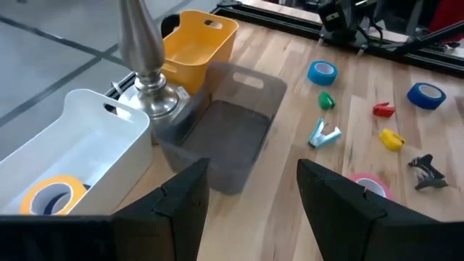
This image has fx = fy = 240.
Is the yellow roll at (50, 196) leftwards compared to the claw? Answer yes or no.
yes

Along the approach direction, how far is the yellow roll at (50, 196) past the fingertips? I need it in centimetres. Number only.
13.2

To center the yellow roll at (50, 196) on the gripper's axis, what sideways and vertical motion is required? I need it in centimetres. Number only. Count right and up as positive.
(-22.4, -10.6)

